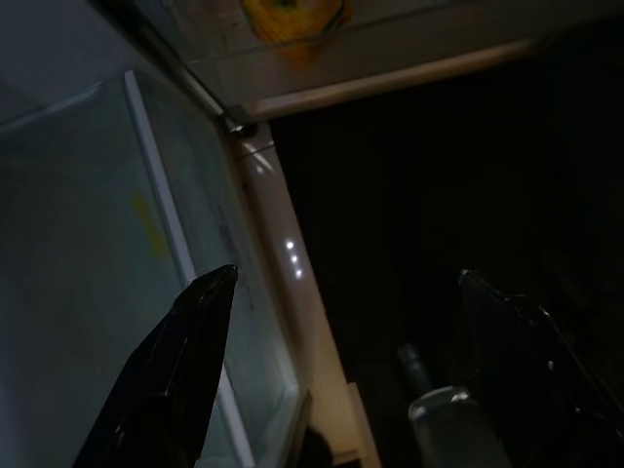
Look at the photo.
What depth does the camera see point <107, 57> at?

16.7 in

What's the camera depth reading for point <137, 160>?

20.0 in

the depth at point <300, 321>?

29.0 in

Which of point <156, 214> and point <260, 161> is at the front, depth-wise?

point <156, 214>

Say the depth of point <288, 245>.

29.7 in

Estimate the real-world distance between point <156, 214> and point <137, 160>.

2.8 in

